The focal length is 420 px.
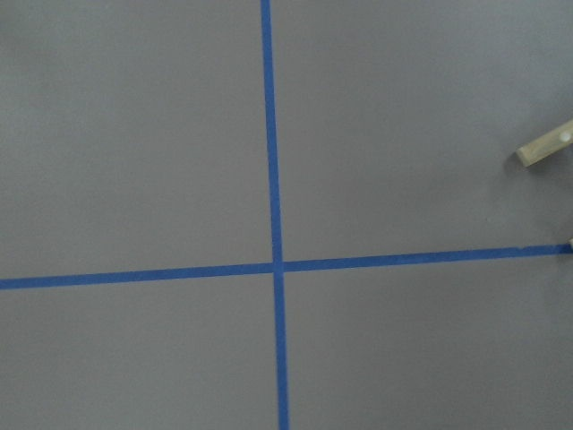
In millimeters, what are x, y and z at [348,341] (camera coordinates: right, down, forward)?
(60, 121, 401)

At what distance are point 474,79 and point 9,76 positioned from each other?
489mm

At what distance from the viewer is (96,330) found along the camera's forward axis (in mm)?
408

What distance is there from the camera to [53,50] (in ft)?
1.45

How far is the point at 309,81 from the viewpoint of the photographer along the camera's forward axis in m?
0.43

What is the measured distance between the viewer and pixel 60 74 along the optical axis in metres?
0.44

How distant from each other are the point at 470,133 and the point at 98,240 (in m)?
0.39

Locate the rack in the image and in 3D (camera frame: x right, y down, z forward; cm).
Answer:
(545, 147), at (24.1, -6.5, 38.6)

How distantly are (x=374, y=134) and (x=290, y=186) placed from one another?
101 mm

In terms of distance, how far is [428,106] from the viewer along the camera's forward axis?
42.5 cm

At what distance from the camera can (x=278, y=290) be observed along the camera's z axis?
0.41 m

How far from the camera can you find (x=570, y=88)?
0.42m

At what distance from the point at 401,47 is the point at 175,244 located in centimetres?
30.8

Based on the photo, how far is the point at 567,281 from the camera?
15.81 inches

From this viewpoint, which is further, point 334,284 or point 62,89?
point 62,89

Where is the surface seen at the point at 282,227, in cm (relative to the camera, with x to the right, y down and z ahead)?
(-0.4, 1.0, 41.4)

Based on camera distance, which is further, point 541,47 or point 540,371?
point 541,47
